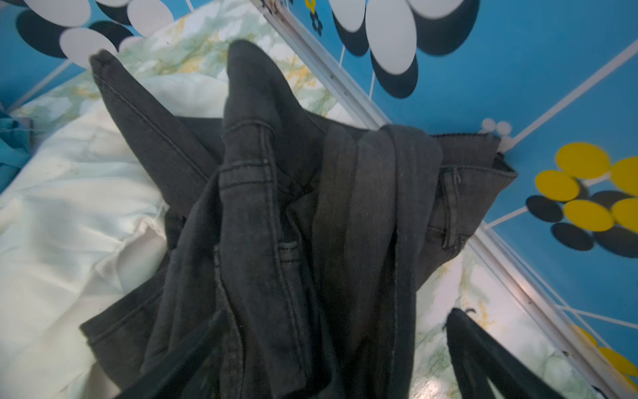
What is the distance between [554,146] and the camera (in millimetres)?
169

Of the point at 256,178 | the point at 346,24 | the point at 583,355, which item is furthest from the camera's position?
the point at 346,24

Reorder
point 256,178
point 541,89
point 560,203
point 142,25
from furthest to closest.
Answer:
1. point 142,25
2. point 560,203
3. point 541,89
4. point 256,178

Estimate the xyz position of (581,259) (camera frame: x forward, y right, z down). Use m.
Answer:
(0.199, 0.221, 0.055)

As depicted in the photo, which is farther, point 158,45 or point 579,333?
point 158,45

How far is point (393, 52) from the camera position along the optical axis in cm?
24.9

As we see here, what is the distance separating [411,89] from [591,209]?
18.5 centimetres

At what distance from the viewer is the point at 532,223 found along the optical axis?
0.22m

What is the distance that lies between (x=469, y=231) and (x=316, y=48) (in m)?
0.34

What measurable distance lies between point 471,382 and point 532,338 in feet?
0.68

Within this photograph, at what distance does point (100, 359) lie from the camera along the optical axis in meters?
0.14

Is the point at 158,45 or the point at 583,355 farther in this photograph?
the point at 158,45

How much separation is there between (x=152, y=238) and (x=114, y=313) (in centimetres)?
5.7

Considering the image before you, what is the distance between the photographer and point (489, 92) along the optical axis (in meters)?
0.19

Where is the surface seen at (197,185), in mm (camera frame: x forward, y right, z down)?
(183, -112, -7)

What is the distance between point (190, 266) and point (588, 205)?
10.92 inches

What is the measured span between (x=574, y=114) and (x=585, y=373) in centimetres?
22.8

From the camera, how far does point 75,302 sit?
146 mm

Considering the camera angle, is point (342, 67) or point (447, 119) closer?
point (447, 119)

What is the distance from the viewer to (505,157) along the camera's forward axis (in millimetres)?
205

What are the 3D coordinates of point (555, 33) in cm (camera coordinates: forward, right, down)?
(13.7, 13.5, -9.3)

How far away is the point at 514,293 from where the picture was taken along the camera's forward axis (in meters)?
0.22

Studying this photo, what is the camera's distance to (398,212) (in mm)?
120
